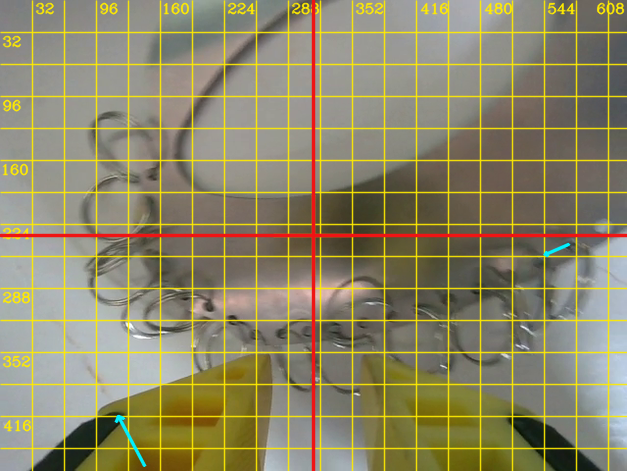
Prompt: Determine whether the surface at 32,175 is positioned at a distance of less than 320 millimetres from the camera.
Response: Yes

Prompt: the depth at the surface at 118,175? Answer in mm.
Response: Approx. 129 millimetres

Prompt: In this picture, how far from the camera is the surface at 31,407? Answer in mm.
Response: Approx. 168 millimetres

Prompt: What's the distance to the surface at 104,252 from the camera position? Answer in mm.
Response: Approx. 139 millimetres

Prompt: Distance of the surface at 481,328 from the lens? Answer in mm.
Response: Approx. 127 millimetres

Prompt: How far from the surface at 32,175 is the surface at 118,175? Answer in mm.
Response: Approx. 33 millimetres

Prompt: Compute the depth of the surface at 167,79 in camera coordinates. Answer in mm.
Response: Approx. 118 millimetres

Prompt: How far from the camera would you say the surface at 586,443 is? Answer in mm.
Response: Approx. 135 millimetres

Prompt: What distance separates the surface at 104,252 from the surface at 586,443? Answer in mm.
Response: Approx. 185 millimetres

